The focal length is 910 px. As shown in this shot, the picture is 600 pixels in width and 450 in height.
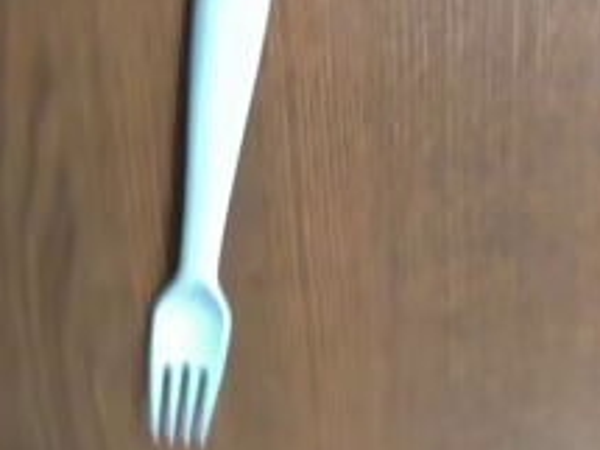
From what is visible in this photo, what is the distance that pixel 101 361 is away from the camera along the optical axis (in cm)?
30.6

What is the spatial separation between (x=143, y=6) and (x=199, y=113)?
0.121ft

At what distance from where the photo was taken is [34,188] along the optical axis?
28.7 cm

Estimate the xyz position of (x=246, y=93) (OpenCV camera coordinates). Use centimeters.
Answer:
(-1.7, -4.0, 27.4)

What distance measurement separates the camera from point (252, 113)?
0.931 ft

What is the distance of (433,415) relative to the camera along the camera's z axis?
0.320 m

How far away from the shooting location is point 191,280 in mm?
290

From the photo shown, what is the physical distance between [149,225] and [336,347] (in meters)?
0.076

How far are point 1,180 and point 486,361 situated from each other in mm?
173

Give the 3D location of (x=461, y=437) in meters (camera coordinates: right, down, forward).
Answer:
(0.056, 0.074, 0.323)

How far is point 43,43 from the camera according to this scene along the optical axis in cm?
27.3

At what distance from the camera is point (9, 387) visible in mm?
307

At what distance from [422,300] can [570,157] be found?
2.63 inches

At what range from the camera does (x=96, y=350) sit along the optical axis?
0.304 meters

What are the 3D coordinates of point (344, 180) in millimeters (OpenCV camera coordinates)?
(14, -15, 293)

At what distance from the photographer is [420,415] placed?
320mm

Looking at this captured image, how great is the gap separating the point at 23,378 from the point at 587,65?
0.211 meters
